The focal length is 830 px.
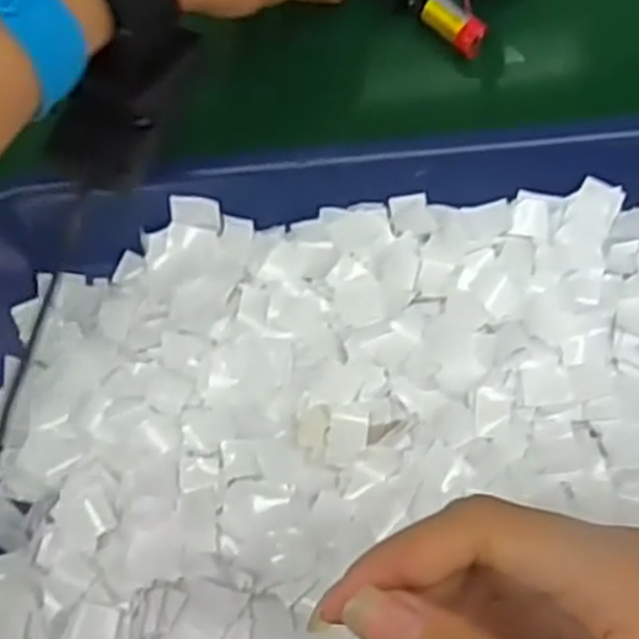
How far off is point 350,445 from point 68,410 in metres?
0.113

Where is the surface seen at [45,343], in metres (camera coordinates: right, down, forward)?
(-0.111, 0.011, 0.358)

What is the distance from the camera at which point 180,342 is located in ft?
1.125

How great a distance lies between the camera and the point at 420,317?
1.115 ft

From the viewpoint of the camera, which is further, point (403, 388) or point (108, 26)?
point (403, 388)

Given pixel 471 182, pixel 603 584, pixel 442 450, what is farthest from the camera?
pixel 471 182

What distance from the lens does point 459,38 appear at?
1.258 feet

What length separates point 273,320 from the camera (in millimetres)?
342

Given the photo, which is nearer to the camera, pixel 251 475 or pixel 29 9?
pixel 29 9

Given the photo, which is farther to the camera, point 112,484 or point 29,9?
point 112,484

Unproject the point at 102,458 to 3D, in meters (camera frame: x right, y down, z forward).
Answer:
(-0.082, 0.054, 0.328)

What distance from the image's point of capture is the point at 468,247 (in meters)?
0.344

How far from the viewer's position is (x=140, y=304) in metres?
0.359

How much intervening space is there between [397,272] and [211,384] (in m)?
0.088

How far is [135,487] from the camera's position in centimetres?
32.3

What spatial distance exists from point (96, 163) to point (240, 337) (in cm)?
8.4

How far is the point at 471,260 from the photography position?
0.343 metres

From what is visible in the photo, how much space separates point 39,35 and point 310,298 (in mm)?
138

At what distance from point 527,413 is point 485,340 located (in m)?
0.033

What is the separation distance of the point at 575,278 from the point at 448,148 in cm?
7.4

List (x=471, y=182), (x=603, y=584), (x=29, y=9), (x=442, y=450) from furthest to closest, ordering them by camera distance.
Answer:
(x=471, y=182)
(x=442, y=450)
(x=29, y=9)
(x=603, y=584)

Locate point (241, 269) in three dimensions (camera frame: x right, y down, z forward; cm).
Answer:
(-3.1, -2.0, 35.3)

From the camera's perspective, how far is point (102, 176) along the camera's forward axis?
31.4 centimetres
